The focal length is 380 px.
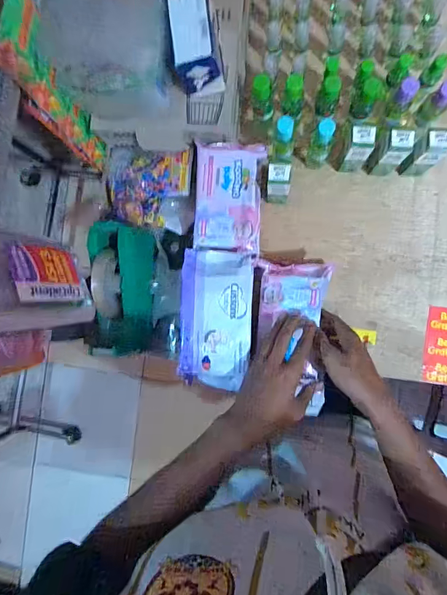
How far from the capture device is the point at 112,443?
1464 millimetres

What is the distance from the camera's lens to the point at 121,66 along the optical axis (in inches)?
19.29

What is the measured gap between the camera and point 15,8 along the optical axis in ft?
1.283

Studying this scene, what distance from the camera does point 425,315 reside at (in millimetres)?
572

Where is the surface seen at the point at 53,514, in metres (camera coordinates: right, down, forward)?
(-0.663, 0.847, 1.476)

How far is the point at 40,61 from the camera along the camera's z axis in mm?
438

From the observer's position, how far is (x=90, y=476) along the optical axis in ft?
4.844

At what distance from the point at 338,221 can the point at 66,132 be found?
16.25 inches

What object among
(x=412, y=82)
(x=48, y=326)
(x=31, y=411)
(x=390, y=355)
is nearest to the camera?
(x=48, y=326)

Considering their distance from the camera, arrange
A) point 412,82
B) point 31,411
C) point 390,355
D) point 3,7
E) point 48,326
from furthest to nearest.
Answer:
point 31,411 → point 390,355 → point 412,82 → point 3,7 → point 48,326

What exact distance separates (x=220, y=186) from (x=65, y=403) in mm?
1193

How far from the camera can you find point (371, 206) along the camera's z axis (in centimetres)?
58.6

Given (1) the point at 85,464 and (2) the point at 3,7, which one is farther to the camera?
(1) the point at 85,464

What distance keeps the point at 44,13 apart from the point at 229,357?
501 millimetres

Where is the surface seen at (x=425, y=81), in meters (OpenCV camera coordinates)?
(0.283, -0.302, 0.530)

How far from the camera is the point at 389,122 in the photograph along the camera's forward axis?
1.775ft

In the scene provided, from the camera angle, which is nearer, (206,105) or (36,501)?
(206,105)

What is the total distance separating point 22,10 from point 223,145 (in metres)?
0.272

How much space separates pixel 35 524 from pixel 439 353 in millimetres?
1598

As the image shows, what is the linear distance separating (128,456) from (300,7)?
1449mm

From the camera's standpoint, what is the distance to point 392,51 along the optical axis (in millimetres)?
559

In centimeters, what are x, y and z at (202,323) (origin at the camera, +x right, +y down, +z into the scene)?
(-2.9, 3.5, 51.2)

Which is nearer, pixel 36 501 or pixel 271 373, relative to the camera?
pixel 271 373
